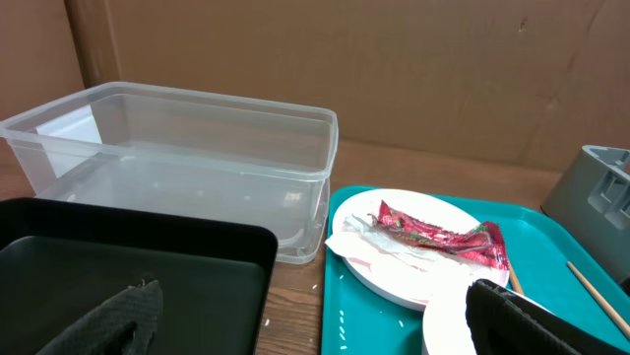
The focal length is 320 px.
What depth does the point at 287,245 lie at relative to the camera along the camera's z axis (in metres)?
0.33

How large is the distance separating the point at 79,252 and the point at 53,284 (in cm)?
3.8

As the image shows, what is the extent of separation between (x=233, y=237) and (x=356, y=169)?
0.894 ft

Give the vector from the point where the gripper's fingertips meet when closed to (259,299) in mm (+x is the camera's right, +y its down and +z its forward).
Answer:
(-49, 73, 188)

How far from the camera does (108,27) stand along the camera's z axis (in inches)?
23.00

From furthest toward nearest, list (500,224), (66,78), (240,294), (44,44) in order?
1. (66,78)
2. (44,44)
3. (500,224)
4. (240,294)

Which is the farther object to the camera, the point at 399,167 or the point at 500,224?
the point at 399,167

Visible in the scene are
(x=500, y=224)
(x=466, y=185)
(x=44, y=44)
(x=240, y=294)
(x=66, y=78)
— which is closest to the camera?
(x=240, y=294)

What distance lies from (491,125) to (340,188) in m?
0.33

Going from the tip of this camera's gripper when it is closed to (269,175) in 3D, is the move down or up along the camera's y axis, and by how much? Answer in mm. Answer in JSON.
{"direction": "up", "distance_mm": 37}

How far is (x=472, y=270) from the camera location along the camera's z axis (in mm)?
294

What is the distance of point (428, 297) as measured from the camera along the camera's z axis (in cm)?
27.7

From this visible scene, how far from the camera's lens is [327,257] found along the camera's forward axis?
1.050 ft

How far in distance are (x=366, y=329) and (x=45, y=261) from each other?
0.30 metres

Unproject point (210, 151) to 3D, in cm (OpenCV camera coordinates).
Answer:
(-15.7, -4.0, 47.5)

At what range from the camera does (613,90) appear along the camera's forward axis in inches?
20.70

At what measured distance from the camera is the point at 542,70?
0.52 meters

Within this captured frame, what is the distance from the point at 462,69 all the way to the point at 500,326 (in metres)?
0.55

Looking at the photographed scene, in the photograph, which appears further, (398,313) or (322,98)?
(322,98)

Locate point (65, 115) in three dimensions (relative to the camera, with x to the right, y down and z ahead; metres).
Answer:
(-0.289, -0.072, 0.364)

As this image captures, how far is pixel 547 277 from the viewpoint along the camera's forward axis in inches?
13.56

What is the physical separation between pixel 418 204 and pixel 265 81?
14.07 inches

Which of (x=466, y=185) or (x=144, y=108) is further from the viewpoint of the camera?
(x=466, y=185)

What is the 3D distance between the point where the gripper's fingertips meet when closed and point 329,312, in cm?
19.5

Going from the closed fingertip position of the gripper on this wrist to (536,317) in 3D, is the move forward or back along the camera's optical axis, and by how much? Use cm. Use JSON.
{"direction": "back", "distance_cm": 2.6}

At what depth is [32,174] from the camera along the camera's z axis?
1.022 ft

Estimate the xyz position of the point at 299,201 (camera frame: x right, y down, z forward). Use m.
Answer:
(-0.015, 0.021, 0.293)
